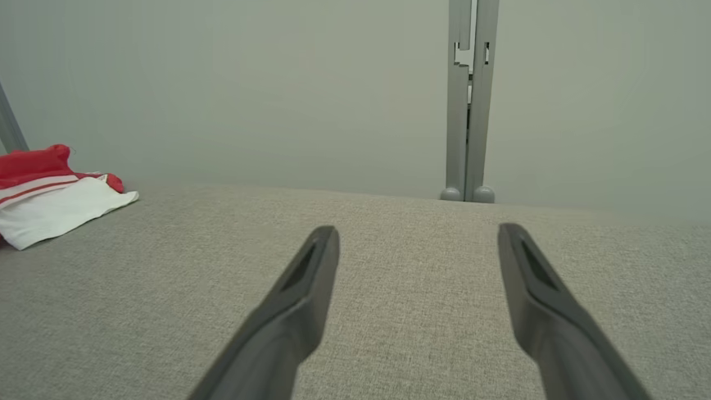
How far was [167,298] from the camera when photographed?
1.019ft

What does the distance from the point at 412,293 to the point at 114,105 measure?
0.753 meters

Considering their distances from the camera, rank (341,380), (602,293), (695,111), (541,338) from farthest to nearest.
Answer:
(695,111) > (602,293) > (341,380) > (541,338)

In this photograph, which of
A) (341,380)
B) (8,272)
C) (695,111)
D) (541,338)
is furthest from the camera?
(695,111)

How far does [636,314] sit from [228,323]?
0.279 meters

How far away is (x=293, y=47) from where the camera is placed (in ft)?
2.191

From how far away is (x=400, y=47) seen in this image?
62.5cm

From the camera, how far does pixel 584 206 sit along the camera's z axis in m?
0.663

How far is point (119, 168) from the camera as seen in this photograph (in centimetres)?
87.7

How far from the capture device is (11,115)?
2.866 feet

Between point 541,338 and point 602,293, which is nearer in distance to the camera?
point 541,338

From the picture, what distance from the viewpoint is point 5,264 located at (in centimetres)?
37.3

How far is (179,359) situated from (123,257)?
14.9 cm

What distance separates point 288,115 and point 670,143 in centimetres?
62.9

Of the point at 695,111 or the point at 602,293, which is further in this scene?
the point at 695,111

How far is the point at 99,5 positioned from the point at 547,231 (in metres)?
0.791

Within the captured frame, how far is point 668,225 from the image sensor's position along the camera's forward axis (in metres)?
0.365

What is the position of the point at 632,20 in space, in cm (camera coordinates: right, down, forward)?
(38.9, -25.3, 52.0)

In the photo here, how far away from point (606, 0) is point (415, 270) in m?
0.495

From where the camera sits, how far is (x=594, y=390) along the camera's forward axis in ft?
0.200

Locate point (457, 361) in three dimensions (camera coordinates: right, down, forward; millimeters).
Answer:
(62, 98, 237)

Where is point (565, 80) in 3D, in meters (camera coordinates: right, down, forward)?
(0.323, -0.184, 0.585)

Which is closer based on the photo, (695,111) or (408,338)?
(408,338)
